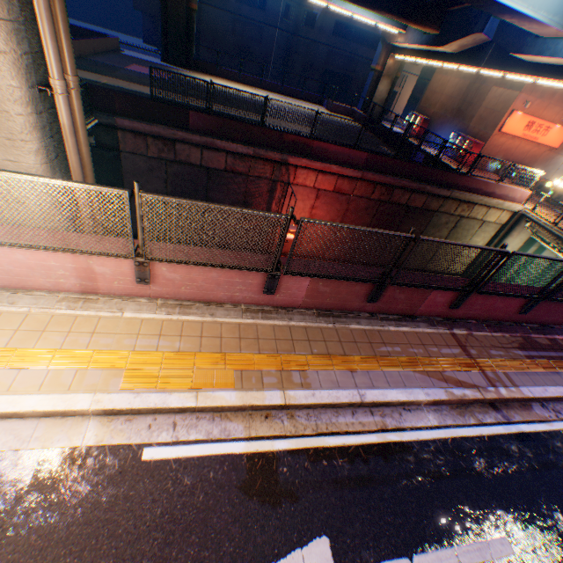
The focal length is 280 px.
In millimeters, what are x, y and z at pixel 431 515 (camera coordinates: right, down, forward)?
(2131, 3331, 4000)

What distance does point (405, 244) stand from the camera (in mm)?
5211

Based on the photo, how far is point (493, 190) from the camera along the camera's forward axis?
17672 mm

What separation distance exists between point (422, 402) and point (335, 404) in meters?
1.82

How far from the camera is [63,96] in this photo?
4.75m

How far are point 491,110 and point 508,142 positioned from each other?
3092 mm

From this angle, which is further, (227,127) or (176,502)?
(227,127)

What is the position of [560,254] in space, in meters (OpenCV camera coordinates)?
(17.58, -1.69, 17.72)

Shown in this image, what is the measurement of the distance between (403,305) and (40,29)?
819 centimetres

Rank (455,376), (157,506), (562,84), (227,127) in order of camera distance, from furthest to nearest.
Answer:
(562,84), (227,127), (455,376), (157,506)

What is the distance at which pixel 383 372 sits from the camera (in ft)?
18.0

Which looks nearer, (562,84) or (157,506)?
(157,506)

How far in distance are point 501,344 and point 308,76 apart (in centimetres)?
4437

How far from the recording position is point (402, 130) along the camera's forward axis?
3344 cm

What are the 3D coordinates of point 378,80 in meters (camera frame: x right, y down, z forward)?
(10.88, -22.50, 31.52)

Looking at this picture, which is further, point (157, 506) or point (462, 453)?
point (462, 453)

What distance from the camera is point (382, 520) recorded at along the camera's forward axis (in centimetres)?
382

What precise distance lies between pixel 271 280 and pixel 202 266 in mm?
1297

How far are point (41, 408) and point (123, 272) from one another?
2242 mm

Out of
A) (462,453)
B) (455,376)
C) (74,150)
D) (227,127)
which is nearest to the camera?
(462,453)

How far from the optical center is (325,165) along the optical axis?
1473 cm

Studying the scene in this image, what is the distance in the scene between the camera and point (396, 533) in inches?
147

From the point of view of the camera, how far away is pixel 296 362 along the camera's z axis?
5.14m
